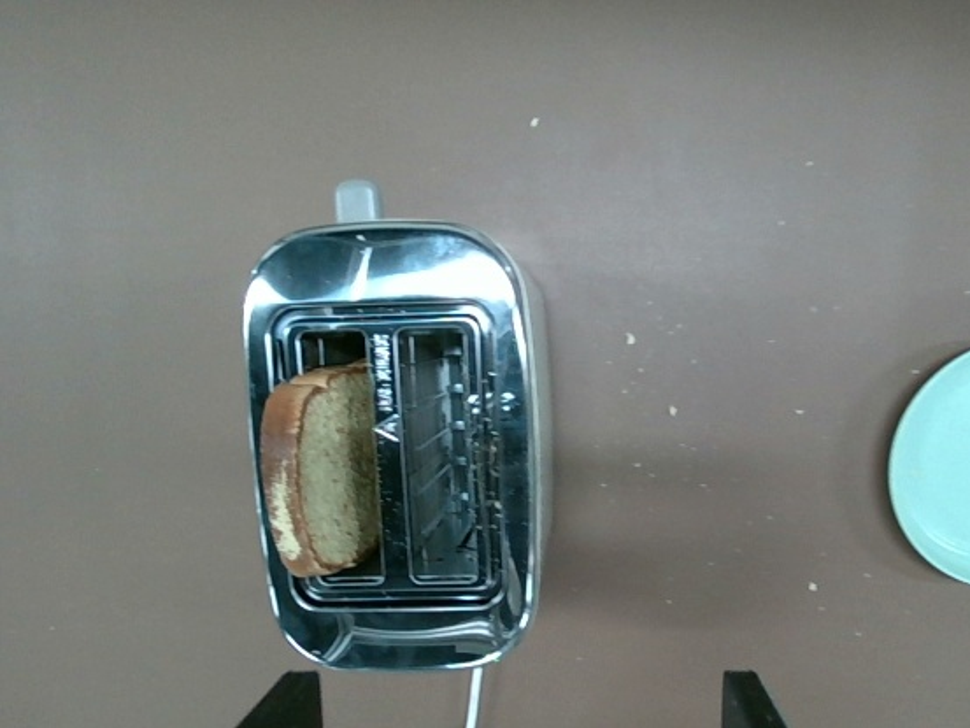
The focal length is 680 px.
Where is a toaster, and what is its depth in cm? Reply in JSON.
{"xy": [418, 299], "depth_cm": 34.9}
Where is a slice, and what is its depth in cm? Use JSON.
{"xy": [318, 421], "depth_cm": 33.7}
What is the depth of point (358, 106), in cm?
51.0
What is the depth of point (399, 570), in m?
0.374
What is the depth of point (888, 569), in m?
0.557
